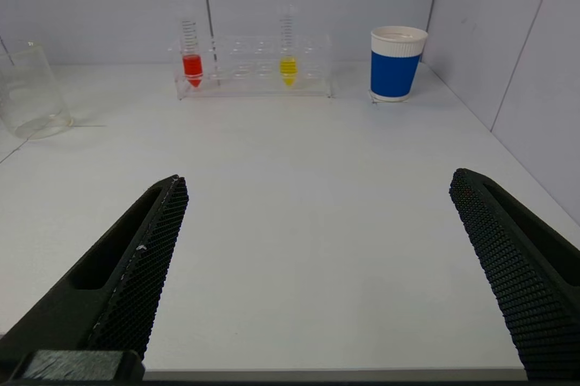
Input: How long is the blue paper cup, as best you can tell (centimeters)? Number only.
Output: 11.1
Input: width of the blue paper cup (centimeters)? Number only.
Output: 6.2
Input: I'd like the distance from the camera to the blue paper cup. Measure in centimeters. Number only.
Output: 45.5
